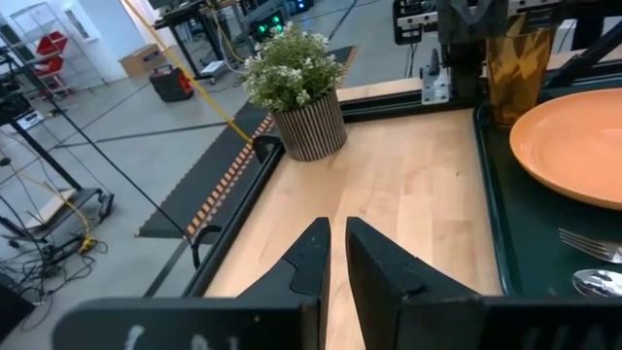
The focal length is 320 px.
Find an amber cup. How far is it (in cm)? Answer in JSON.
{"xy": [517, 52], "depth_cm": 44.2}
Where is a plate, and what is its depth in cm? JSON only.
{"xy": [567, 134], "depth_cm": 44.9}
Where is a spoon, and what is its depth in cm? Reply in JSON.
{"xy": [597, 282], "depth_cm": 28.3}
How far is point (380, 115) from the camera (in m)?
0.652
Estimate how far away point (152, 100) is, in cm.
462.0
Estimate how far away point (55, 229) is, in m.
2.488
